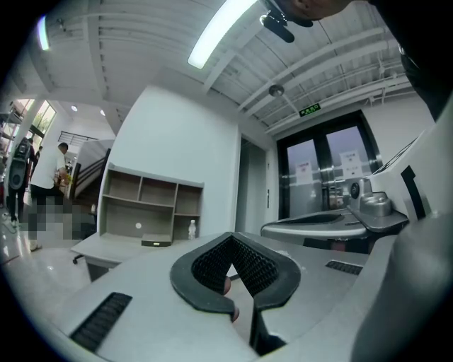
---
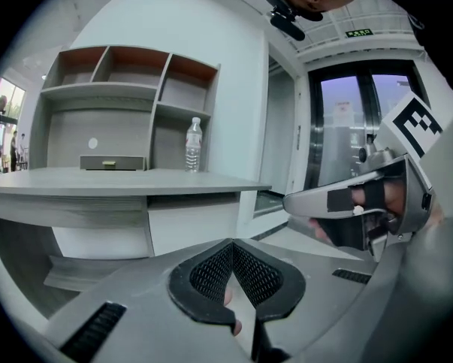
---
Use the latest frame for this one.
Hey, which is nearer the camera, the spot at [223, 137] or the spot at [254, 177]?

The spot at [223, 137]

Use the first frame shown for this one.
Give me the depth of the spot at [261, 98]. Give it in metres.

1.53 m

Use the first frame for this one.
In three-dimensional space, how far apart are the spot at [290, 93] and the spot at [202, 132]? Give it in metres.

1.57 m

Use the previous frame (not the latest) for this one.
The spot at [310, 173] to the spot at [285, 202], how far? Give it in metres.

0.77 m

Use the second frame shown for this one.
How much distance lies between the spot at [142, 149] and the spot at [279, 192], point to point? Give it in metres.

1.99 m

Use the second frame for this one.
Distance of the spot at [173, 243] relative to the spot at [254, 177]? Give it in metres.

0.75 m

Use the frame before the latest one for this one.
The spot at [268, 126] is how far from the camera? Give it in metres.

2.19 m

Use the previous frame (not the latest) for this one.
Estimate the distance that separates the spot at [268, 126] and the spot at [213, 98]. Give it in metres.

1.37 m

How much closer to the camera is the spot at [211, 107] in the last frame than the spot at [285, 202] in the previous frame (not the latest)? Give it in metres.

1.53 m

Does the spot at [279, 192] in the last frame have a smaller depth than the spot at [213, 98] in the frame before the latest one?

Nope

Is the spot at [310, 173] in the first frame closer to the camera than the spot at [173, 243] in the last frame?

Nope

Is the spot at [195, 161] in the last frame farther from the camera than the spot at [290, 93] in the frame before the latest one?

Nope

